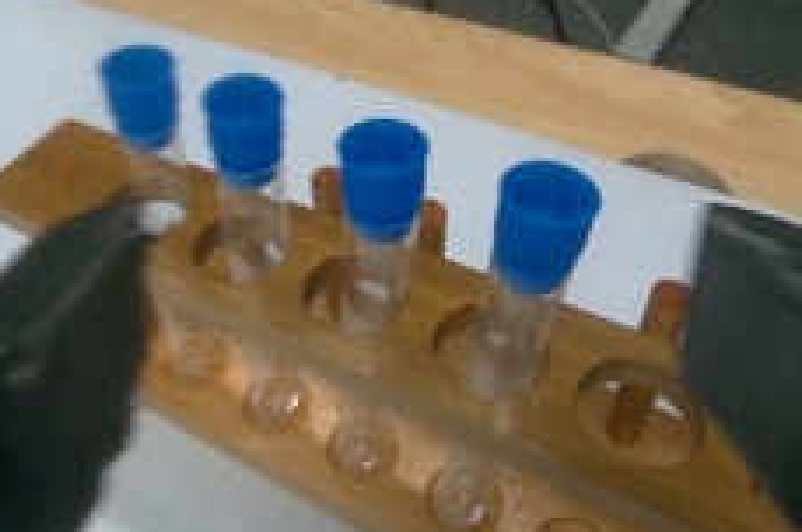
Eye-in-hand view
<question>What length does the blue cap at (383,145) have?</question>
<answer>2.2 cm.</answer>
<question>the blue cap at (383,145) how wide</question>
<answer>1.4 cm.</answer>
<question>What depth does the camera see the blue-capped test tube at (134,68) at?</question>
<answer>16.0 cm.</answer>
